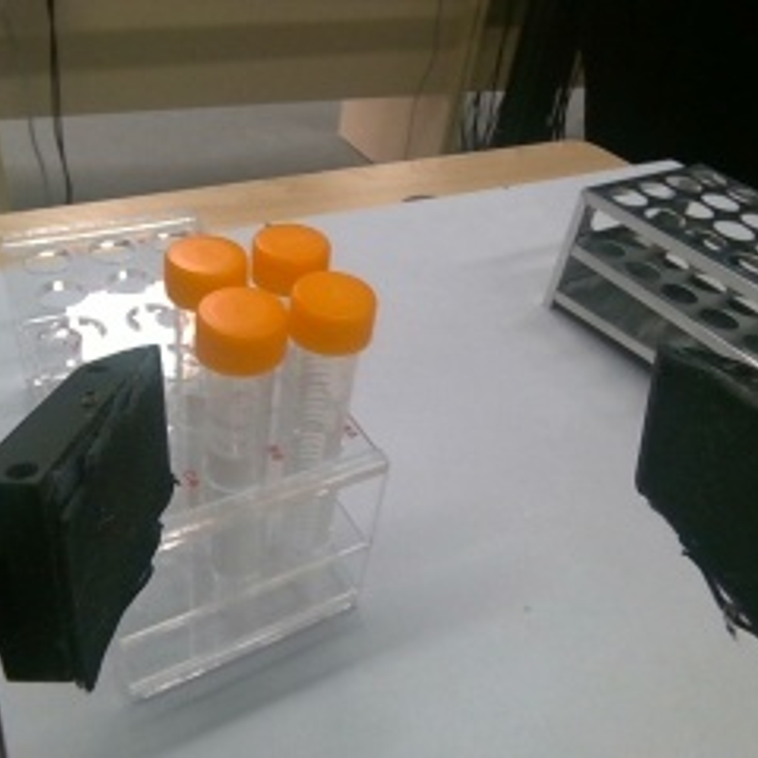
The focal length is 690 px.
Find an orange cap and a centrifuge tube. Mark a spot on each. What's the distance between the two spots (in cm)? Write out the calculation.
Orange cap: at (238, 314), depth ≈ 15.3 cm
Centrifuge tube: at (333, 304), depth ≈ 16.0 cm
Gap across the image ≈ 2.1 cm
Depth gap = 16.0 − 15.3 = 0.7 cm
Distance = √(gap across the image² + depth gap²) = √(2.1² + 0.7²) = 2.2 cm
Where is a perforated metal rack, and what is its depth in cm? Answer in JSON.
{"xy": [696, 260], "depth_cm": 31.2}
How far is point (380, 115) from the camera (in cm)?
200.4
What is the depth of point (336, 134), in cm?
237.6
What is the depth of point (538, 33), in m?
1.387
